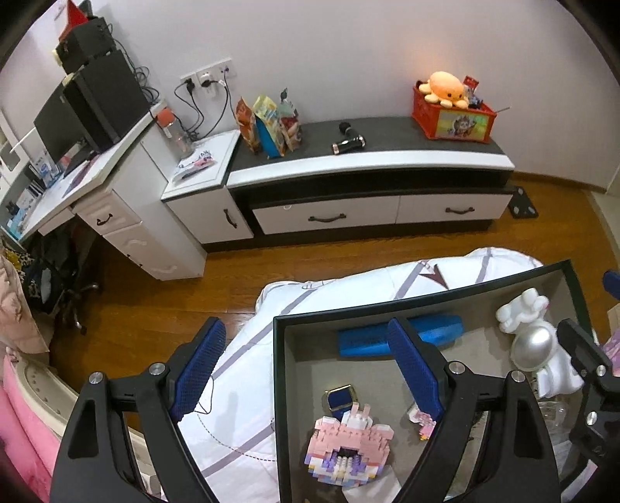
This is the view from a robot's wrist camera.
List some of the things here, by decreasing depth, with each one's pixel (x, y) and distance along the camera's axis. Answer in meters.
1. clear plastic bottle: [180, 144], 0.884 m
2. snack bag: [245, 117], 0.758 m
3. snack bag: [288, 114], 0.751 m
4. snack bag: [269, 126], 0.744 m
5. red toy basket: [436, 122], 0.711 m
6. orange octopus plush toy: [443, 88], 0.600 m
7. blue plastic case: [436, 330], 0.160 m
8. pink building block toy: [415, 415], 0.127 m

